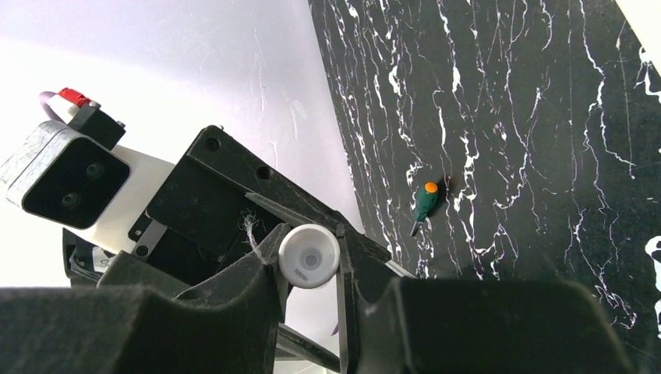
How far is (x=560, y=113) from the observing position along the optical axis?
27.5 centimetres

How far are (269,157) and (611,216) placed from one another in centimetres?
60.9

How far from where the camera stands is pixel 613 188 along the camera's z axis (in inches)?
10.12

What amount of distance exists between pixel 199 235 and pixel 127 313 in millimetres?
161

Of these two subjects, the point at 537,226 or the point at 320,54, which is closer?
the point at 537,226

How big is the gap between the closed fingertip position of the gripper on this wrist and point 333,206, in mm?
674

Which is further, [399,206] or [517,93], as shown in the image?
[399,206]

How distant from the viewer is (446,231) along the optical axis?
490 millimetres

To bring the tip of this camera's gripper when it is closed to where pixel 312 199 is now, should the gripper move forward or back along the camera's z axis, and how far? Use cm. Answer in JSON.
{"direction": "forward", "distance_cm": 3.7}

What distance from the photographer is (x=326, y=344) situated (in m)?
0.872

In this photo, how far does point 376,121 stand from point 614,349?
56.1 centimetres

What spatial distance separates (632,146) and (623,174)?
0.076 ft

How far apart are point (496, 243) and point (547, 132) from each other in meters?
0.156

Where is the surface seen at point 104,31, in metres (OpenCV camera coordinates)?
(-0.407, -0.285, 0.599)

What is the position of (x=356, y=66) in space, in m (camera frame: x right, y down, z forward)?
(0.043, -0.210, 0.573)

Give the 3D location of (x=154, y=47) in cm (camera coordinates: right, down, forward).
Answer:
(-33.2, -26.9, 63.1)

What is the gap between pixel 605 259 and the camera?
28.2 cm

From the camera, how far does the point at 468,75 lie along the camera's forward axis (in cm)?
35.2

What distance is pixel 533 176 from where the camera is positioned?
0.321m

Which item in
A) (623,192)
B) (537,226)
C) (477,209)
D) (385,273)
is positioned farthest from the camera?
(477,209)

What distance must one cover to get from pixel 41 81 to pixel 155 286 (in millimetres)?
634

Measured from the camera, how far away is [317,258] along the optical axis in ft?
0.374

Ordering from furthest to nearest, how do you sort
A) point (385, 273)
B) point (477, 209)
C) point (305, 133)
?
point (305, 133), point (477, 209), point (385, 273)

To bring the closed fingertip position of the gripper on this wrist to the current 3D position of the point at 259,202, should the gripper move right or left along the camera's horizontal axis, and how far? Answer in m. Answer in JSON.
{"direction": "left", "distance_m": 0.031}

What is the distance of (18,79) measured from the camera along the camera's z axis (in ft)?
1.863

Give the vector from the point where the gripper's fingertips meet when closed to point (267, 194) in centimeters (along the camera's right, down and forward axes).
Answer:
(-2.6, -1.6, 3.0)

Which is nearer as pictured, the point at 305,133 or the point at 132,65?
the point at 132,65
